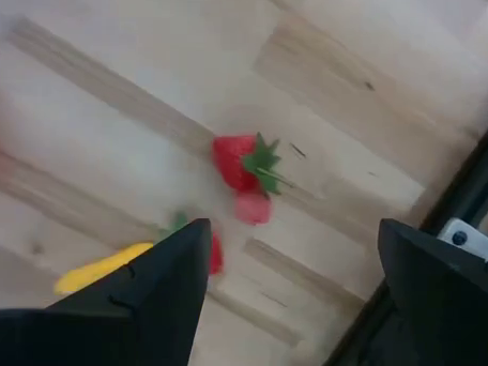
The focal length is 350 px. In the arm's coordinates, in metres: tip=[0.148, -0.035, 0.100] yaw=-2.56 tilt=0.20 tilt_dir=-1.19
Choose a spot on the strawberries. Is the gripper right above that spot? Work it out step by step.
Strawberries: pixel (244, 166)
Where the gripper would land: (281, 174)
Offset right in the picture ≈ -0.023 m
Offset up in the picture ≈ 0.008 m
Picture right, in the arm's axes = (cos(yaw), sin(yaw)) = (cos(-2.56), sin(-2.56)) = (-0.836, -0.549)
Picture up, in the arm's axes = (-sin(yaw), cos(yaw)) = (0.549, -0.836)
Move = offset right * picture right + offset up * picture up = -0.023 * (-0.836, -0.549) + 0.008 * (0.549, -0.836) = (0.024, 0.006) m
Target = tip + move = (0.148, -0.035) + (0.024, 0.006) = (0.172, -0.029) m
Length of the move = sqrt(0.024^2 + 0.006^2) = 0.025 m
Lined up (within 0.02 m)? 0.025 >= 0.02, so no
